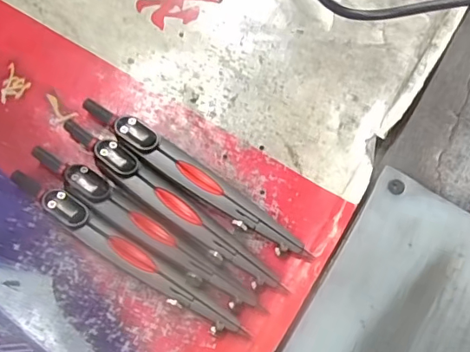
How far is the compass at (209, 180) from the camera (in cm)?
23.7
